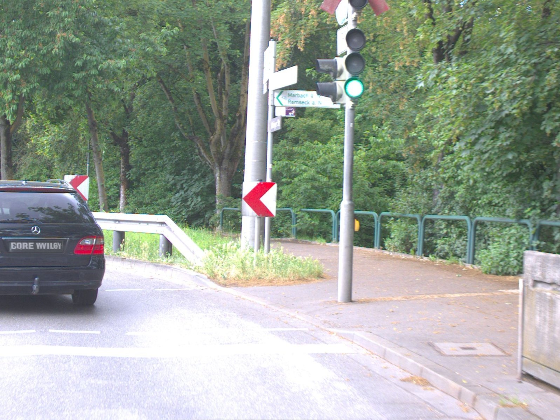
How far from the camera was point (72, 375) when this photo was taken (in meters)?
9.41

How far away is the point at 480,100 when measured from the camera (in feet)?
59.5

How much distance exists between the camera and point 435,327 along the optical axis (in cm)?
1200

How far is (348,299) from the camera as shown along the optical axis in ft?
46.3

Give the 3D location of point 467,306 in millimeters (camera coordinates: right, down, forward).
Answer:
(2119, 1082, 13639)

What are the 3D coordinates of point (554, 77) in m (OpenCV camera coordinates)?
(3.85, -1.85, 16.89)

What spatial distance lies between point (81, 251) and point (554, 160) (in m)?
7.85

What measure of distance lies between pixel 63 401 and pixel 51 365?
4.83ft

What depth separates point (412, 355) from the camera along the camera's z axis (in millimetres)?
10013

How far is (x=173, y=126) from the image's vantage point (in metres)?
43.2

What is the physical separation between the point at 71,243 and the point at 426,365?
4683 millimetres

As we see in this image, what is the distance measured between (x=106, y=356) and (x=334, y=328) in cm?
275

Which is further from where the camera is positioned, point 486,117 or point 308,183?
point 308,183

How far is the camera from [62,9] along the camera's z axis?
89.9 ft

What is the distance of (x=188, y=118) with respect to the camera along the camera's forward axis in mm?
40666

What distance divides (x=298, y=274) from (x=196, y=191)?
26644mm

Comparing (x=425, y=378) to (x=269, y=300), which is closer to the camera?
(x=425, y=378)

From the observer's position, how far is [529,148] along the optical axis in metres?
17.5

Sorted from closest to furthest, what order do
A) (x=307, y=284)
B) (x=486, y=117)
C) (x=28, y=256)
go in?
(x=28, y=256) < (x=307, y=284) < (x=486, y=117)

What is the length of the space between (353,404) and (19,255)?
498 centimetres

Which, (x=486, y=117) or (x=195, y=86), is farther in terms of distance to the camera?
(x=195, y=86)

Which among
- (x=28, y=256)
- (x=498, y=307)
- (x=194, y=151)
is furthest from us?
(x=194, y=151)

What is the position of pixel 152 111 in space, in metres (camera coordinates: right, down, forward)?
(-5.07, -3.88, 47.46)
